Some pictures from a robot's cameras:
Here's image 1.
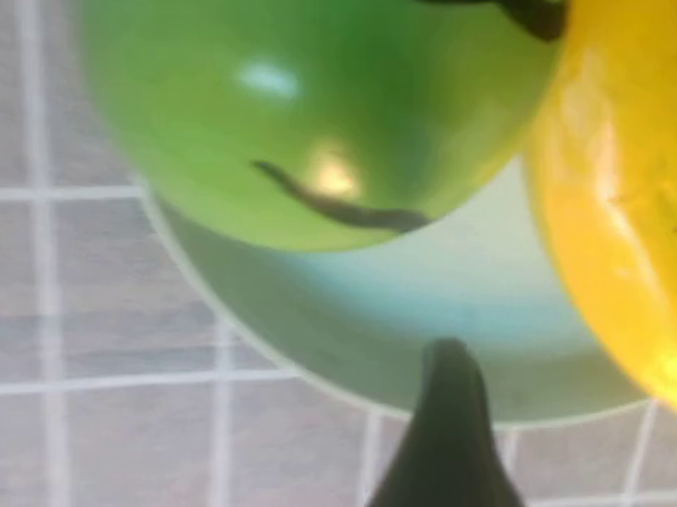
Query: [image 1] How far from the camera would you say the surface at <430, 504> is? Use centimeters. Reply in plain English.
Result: The camera is 7.5 centimetres from the surface at <430, 504>.
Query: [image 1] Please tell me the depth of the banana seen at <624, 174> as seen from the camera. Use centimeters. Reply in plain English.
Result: Looks like 15.2 centimetres.
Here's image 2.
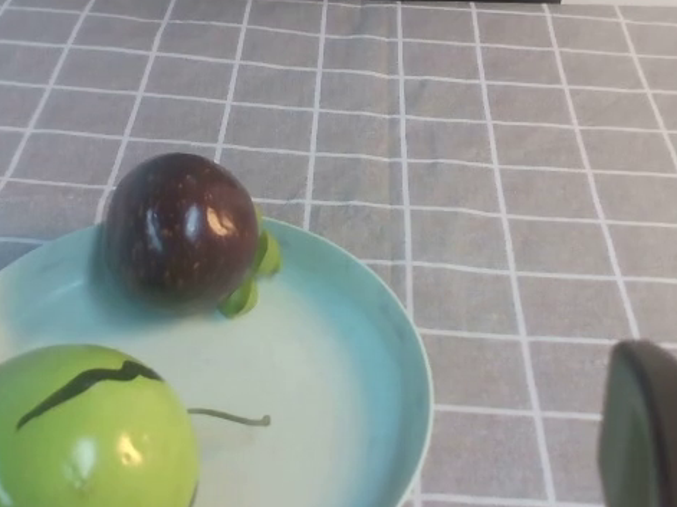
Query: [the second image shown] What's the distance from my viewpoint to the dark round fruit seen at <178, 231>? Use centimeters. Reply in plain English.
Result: The dark round fruit seen at <178, 231> sits about 33.3 centimetres away.
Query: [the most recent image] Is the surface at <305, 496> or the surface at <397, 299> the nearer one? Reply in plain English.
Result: The surface at <305, 496>, by the look of it.
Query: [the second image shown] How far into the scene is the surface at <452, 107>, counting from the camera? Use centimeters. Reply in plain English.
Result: 50.9 centimetres.
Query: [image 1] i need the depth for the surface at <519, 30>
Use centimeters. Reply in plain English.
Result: 11.3 centimetres or so.
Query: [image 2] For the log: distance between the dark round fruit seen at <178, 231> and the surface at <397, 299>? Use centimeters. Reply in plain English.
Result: Straight line: 9.4 centimetres.
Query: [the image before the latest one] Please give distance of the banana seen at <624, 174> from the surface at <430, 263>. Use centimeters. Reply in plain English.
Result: Around 6.2 centimetres.
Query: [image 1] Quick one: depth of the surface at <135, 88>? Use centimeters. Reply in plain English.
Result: 11.4 centimetres.
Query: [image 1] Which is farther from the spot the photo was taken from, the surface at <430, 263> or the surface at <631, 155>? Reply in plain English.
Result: I'd go with the surface at <430, 263>.
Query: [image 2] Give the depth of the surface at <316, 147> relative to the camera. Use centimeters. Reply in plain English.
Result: It's about 46.7 centimetres away.
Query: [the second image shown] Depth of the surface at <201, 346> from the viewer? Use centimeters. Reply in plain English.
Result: I'd say 35.3 centimetres.
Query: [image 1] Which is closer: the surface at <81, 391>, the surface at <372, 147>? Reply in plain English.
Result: Pretty sure it's the surface at <372, 147>.
